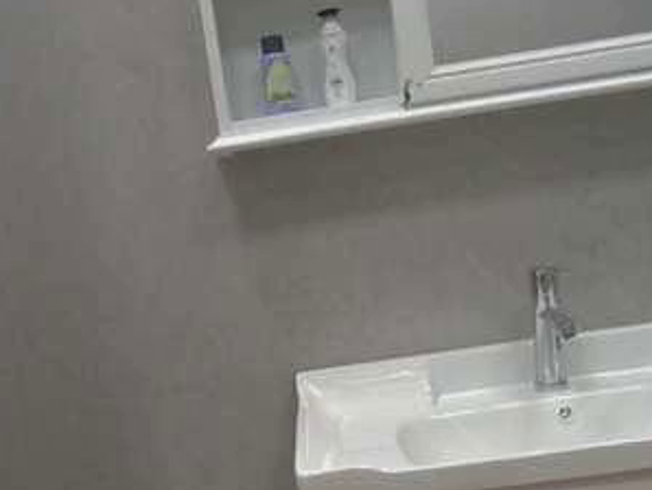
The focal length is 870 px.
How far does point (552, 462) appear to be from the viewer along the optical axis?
52.0cm

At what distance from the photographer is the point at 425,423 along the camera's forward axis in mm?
751

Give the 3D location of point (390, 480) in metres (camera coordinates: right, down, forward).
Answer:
(0.052, 0.189, 0.685)

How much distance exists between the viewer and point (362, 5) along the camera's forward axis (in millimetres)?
661

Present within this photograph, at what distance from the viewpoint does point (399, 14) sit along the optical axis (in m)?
0.65

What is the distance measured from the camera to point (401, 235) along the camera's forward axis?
0.55 meters

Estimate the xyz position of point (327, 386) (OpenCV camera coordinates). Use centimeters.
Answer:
(0.1, 13.5, 81.7)

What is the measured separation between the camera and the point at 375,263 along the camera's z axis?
546mm

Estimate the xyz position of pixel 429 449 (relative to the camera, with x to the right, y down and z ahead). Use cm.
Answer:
(8.6, 17.0, 71.1)

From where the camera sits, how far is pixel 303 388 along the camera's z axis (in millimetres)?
810

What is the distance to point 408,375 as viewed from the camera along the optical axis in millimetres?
821

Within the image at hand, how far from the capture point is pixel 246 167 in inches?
30.90
